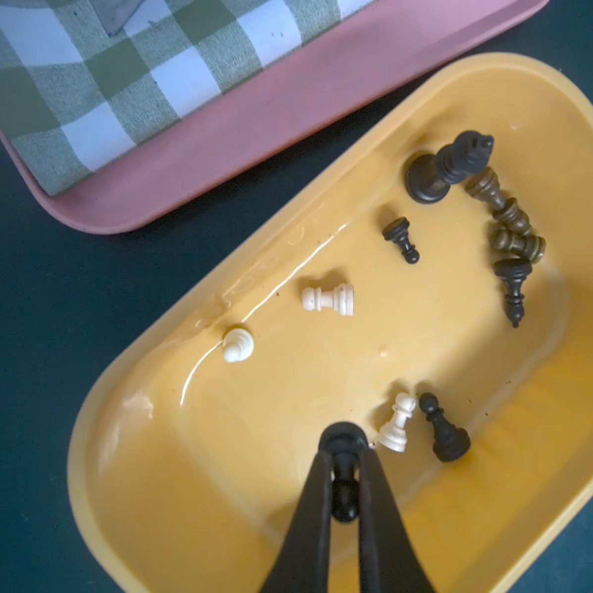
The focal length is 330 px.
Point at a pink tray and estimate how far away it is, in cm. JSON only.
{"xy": [399, 38], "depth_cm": 17.6}
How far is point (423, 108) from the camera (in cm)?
12.7
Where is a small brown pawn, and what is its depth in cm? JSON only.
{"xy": [528, 248], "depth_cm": 18.7}
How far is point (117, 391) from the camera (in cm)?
11.7
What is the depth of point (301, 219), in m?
0.124
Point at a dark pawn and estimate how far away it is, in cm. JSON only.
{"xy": [452, 439], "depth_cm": 17.9}
